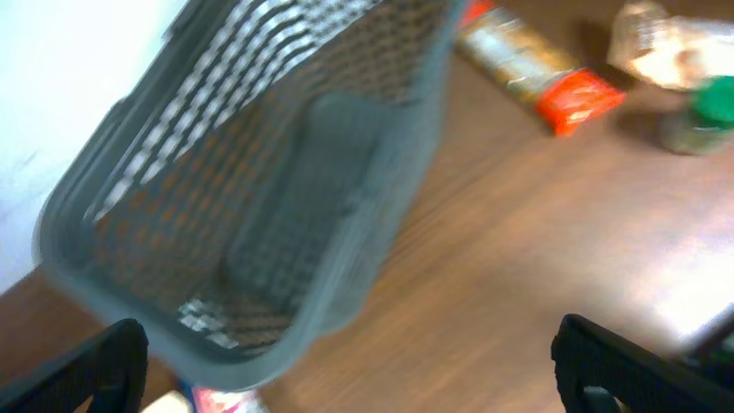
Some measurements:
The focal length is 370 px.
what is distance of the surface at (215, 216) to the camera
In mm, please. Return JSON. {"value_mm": 538}
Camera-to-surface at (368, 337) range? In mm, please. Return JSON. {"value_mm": 515}
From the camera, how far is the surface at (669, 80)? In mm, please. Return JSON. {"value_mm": 536}
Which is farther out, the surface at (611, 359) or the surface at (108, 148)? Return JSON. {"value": "surface at (108, 148)"}
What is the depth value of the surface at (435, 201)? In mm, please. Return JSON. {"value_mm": 562}
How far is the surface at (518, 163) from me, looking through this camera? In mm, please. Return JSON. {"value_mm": 553}
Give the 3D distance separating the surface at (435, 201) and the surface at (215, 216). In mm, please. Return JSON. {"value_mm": 324}
